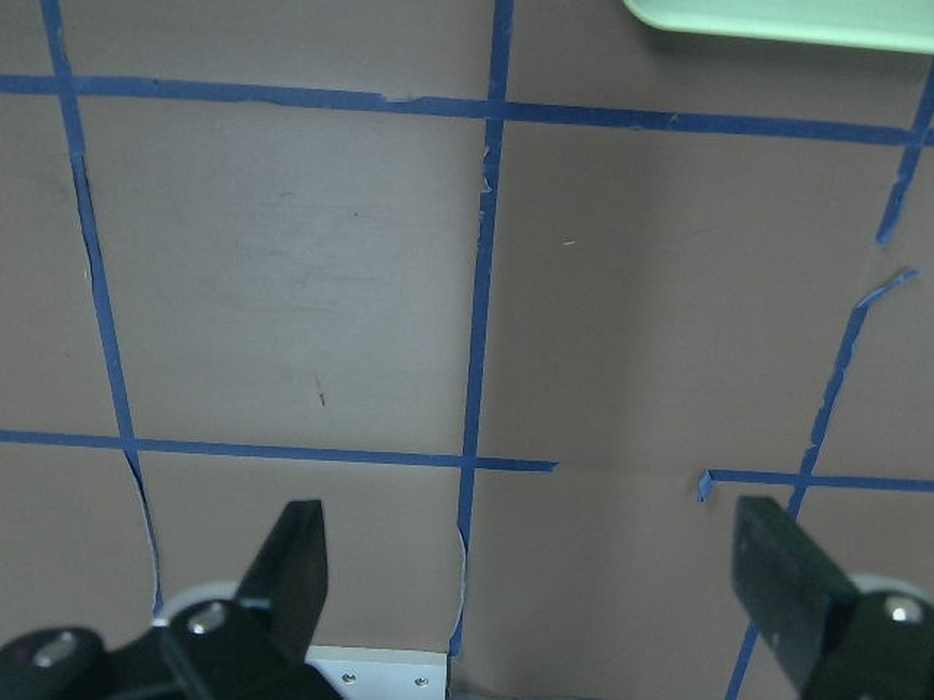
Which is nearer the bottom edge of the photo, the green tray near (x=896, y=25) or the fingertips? The fingertips are nearer the bottom of the photo than the green tray near (x=896, y=25).
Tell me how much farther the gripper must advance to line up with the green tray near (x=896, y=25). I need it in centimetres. Around 24.6 centimetres to go.
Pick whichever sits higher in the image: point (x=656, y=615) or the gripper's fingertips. In the image, the gripper's fingertips appear higher than point (x=656, y=615).
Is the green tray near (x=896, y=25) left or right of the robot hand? Right!
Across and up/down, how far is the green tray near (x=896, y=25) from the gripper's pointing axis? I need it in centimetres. You'd move 20.6 centimetres to the right and 16.5 centimetres up.
